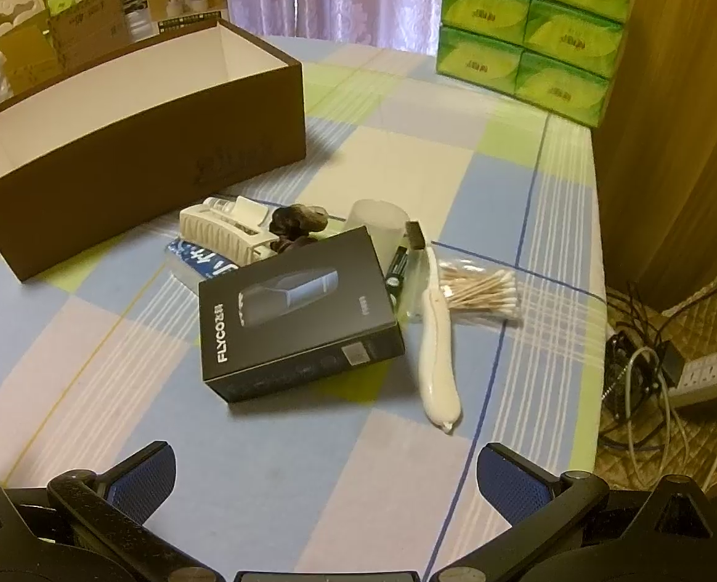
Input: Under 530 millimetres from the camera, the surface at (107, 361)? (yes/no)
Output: yes
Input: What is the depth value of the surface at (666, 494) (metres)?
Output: 0.070 metres
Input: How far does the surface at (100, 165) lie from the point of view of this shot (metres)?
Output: 0.360 metres
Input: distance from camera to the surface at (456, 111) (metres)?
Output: 0.593 metres
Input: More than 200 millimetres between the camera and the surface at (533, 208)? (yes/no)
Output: yes
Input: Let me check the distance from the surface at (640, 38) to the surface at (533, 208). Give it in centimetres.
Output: 44.8 centimetres
